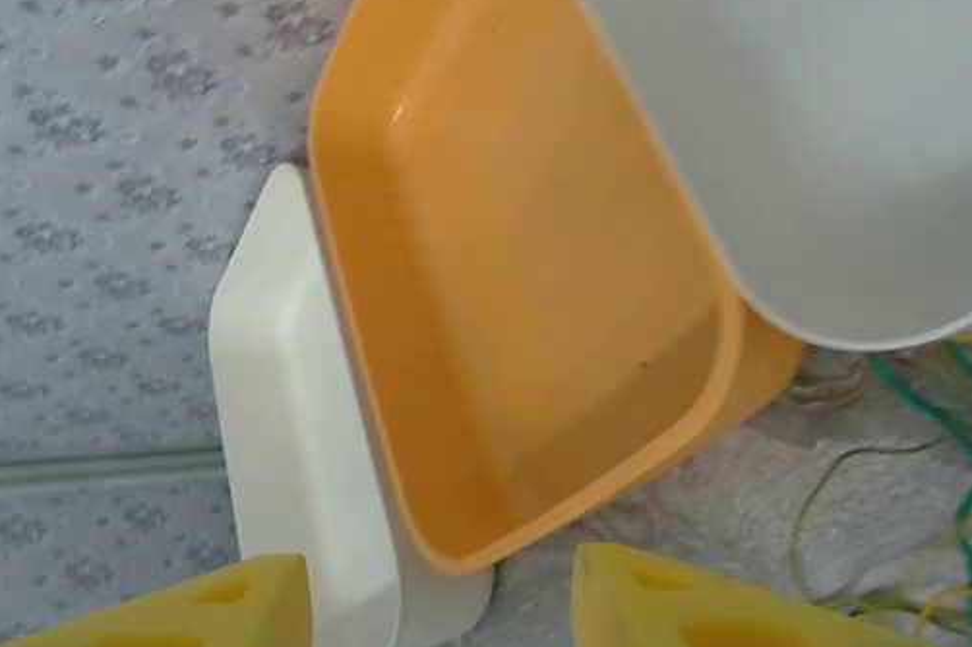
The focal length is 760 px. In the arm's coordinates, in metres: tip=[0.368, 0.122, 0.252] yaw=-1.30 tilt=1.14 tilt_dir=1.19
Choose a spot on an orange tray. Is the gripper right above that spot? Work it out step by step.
Orange tray: pixel (556, 339)
Spot straight below the gripper: right of the image
Gap right in the image ≈ -0.241 m
Gap up in the image ≈ 0.058 m
Image right, in the arm's axes = (cos(yaw), sin(yaw)) = (cos(-1.30), sin(-1.30)) = (0.267, -0.964)
Image up, in the arm's axes = (-sin(yaw), cos(yaw)) = (0.964, 0.267)
Move = gap right × image right + gap up × image up = -0.241 × (0.267, -0.964) + 0.058 × (0.964, 0.267) = (-0.008, 0.248) m
Target = tip + move = (0.368, 0.122) + (-0.008, 0.248) = (0.360, 0.370) m
Distance to move = √((-0.008)² + 0.248²) = 0.248 m
Lined up (within 0.02 m)? 0.248 ≥ 0.02, so no
